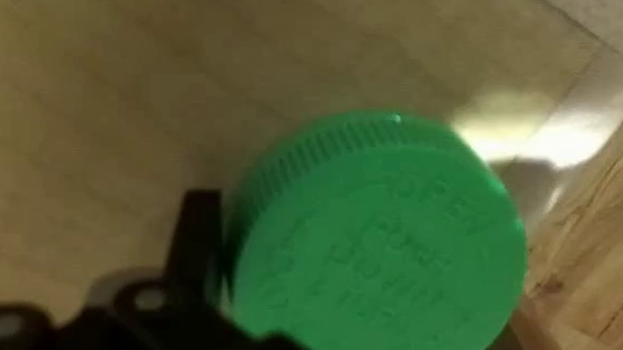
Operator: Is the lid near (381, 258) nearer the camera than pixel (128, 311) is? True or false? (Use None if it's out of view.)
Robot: false
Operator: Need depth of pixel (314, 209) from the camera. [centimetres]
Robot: 14.2 centimetres
